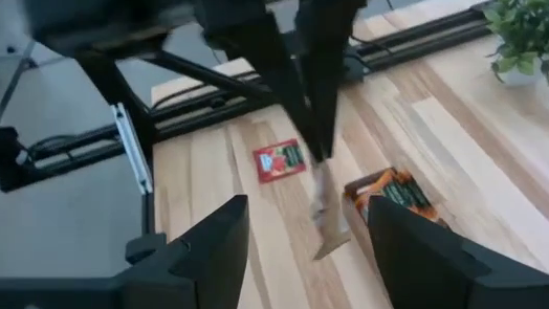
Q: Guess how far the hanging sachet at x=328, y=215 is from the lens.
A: 15.8 centimetres.
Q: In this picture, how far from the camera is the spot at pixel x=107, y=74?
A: 51.0 centimetres.
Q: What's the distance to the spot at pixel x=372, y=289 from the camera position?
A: 40.1 centimetres.
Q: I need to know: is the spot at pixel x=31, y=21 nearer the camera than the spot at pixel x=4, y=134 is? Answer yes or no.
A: Yes.
